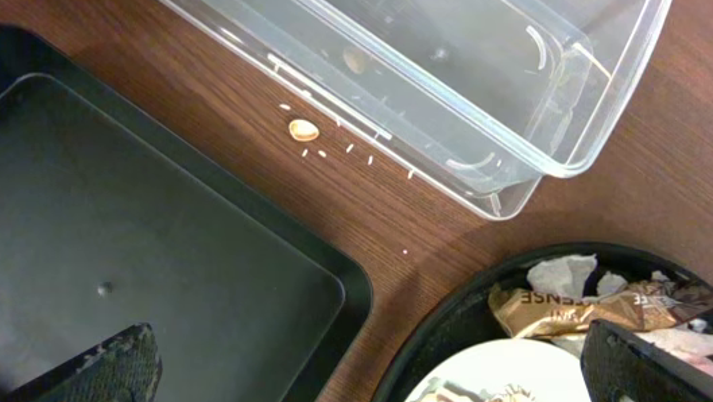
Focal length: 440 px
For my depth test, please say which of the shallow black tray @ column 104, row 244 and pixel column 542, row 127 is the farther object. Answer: pixel column 542, row 127
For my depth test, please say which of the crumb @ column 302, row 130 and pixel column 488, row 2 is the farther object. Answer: pixel column 488, row 2
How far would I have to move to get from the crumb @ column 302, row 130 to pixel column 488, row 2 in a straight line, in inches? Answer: 7.8 inches
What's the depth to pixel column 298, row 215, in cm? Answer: 29.8 centimetres
